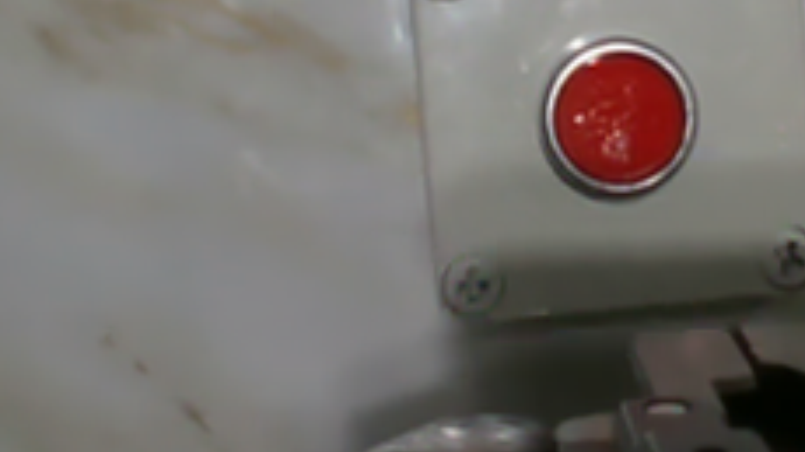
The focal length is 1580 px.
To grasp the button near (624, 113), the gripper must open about 2.6 cm.
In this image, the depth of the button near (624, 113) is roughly 29.1 cm.
